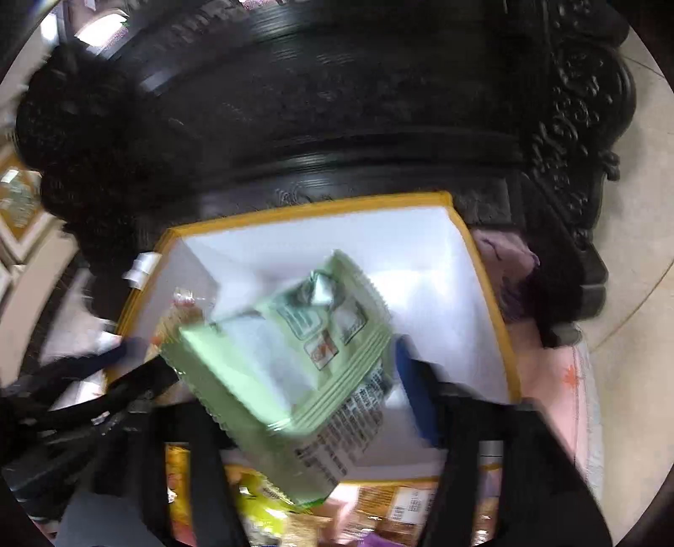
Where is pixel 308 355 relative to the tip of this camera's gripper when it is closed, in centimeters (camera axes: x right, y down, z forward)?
(-1.0, -1.0, -4.7)

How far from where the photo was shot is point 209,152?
28.8 cm

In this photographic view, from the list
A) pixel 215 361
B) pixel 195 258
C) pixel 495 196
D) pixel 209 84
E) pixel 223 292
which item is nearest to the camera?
pixel 215 361

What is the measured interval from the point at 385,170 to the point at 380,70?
12.4cm

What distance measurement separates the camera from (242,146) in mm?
284

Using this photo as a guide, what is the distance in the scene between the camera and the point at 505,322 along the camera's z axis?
254mm

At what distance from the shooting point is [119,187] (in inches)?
12.50

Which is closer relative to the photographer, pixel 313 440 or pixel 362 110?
pixel 313 440

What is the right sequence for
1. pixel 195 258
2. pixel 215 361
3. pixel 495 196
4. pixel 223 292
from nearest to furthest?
pixel 215 361 → pixel 495 196 → pixel 195 258 → pixel 223 292

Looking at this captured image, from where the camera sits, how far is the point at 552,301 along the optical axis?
8.25 inches

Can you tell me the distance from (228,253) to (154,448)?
0.924 feet

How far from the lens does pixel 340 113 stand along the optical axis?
0.806 ft

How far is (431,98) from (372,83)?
6.6 centimetres

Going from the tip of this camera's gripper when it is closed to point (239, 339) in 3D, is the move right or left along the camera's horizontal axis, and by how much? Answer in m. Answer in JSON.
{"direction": "left", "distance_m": 0.029}

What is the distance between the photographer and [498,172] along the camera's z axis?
265 millimetres

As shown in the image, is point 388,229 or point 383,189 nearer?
point 388,229

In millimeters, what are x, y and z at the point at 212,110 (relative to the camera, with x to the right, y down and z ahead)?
(-149, -201, 242)

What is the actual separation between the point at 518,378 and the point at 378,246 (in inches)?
7.92

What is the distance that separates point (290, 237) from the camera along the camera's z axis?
280 millimetres

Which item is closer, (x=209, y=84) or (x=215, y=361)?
(x=215, y=361)

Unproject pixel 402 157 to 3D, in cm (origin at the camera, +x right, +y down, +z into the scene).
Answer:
(8.1, -14.2, 28.0)

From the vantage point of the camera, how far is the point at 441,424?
63 millimetres

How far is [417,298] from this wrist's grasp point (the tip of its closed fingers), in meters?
0.187

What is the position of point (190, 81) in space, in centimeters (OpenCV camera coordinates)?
(-17.1, -23.1, 20.7)

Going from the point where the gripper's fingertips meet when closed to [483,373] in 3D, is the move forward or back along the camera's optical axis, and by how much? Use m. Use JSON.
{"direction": "forward", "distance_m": 0.040}

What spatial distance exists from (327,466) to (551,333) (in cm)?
28.0
